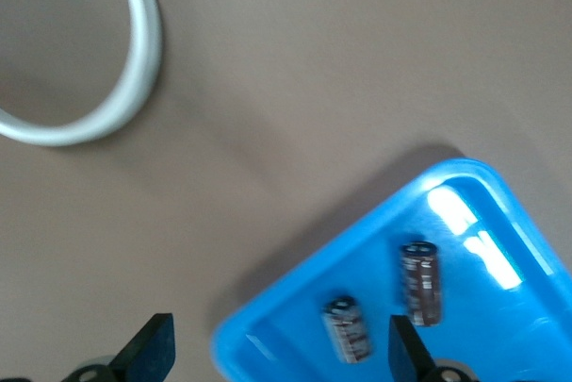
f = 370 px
A point further along the ray from the electrolytic capacitor @ [419, 254] past the white curved clamp @ [128, 95] lies on which side of the white curved clamp @ [128, 95], right or left?
left
If the items were listed from top to bottom as they appear in the image, would the white curved clamp @ [128, 95] come after the electrolytic capacitor @ [419, 254]?
no
If the image were flipped so that up becomes down, which side of the electrolytic capacitor @ [419, 254] would the white curved clamp @ [128, 95] be on, right or left?
left
Starting from the middle of the photo, should the arm slide right or left to avoid the blue tray @ [520, 323]?
left
